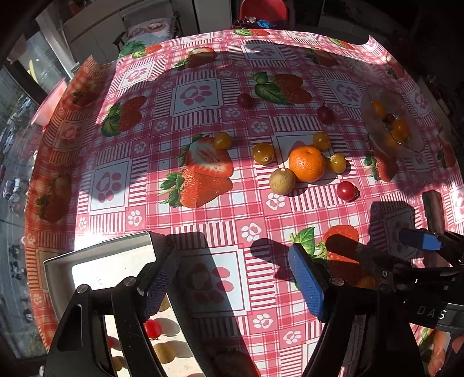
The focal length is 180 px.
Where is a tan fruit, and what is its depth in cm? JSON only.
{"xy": [282, 178], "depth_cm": 16.2}
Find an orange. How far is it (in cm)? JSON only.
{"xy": [306, 161], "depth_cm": 15.7}
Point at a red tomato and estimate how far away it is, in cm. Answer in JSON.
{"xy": [153, 329], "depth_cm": 13.0}
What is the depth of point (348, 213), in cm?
17.3
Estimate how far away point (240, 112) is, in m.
0.21
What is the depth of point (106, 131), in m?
0.22
